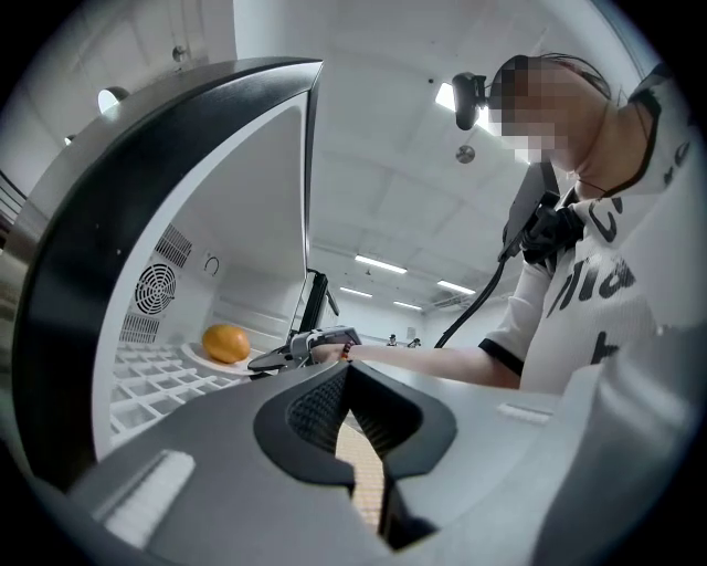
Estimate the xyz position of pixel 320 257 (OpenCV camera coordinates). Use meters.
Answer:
(-0.977, -0.777, 5.130)

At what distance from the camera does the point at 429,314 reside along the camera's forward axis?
22.425 feet

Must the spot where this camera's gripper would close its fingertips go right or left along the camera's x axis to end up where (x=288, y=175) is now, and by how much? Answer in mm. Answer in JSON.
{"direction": "left", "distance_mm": 67}

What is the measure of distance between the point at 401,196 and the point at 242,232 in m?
3.099

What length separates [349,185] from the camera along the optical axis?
2.746m

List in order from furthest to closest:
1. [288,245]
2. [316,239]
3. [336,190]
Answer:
[316,239] > [336,190] > [288,245]

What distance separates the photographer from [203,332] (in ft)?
0.958

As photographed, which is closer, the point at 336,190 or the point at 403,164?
the point at 403,164

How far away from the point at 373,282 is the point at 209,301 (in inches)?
225.52

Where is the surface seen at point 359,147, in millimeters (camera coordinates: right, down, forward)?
(110, -1991, 2079)

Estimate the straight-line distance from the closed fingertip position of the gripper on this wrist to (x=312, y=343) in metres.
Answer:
0.139

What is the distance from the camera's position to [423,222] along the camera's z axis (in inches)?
125.07

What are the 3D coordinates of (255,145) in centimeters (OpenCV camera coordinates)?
(-7.8, -11.0, 10.1)

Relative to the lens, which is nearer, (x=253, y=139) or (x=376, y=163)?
(x=253, y=139)

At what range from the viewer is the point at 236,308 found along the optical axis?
32.9cm

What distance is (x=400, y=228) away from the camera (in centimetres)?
347.7

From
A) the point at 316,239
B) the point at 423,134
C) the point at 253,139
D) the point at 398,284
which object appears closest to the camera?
the point at 253,139

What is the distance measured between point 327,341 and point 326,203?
3473 millimetres

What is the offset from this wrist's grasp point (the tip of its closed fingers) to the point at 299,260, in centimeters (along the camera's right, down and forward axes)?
(-10.5, -9.3, 18.9)

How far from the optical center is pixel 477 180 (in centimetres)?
204.7

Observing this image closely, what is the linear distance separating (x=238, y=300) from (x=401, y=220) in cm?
346.9

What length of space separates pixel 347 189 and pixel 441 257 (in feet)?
9.447

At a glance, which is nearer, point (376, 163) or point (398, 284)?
point (376, 163)

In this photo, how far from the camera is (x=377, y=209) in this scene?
315.3 cm

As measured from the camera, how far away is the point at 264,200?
16.3 cm

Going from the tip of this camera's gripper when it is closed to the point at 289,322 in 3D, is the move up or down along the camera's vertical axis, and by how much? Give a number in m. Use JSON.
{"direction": "down", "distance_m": 0.037}

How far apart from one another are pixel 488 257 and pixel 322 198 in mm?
4191
